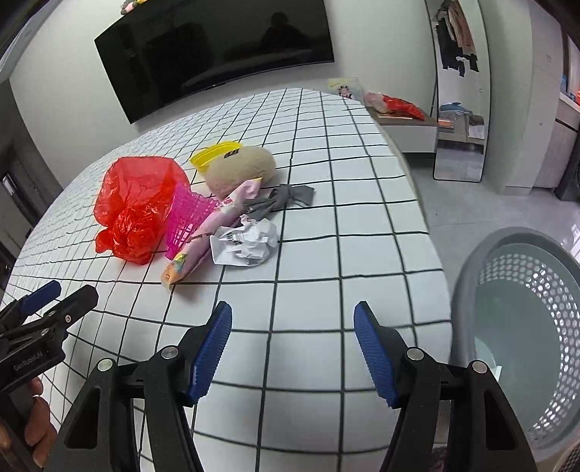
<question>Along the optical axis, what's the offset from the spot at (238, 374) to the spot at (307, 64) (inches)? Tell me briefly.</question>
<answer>Estimated 36 inches.</answer>
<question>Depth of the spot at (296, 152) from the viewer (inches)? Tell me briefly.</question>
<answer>Close to 12 inches.</answer>
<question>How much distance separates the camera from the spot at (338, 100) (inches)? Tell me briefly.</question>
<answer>About 17 inches.</answer>
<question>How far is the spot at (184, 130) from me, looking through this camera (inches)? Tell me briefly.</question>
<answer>Approximately 20 inches.</answer>
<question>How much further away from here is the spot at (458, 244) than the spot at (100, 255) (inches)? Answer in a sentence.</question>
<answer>Depth difference is 28 inches.</answer>
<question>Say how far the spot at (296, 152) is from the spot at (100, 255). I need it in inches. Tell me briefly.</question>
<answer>Straight line: 12 inches.</answer>
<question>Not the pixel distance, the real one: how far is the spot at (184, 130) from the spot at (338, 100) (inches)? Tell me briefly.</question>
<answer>Best guess: 15 inches.</answer>
